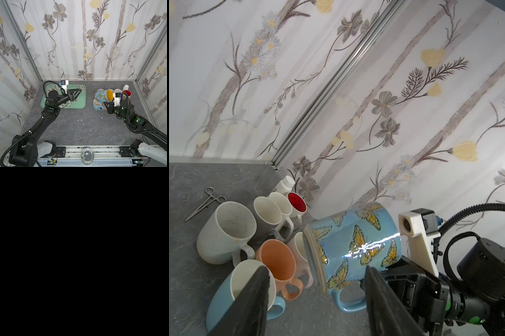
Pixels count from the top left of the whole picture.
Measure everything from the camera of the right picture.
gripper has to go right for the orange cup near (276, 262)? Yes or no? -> No
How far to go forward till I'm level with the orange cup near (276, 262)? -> Still 219 millimeters.
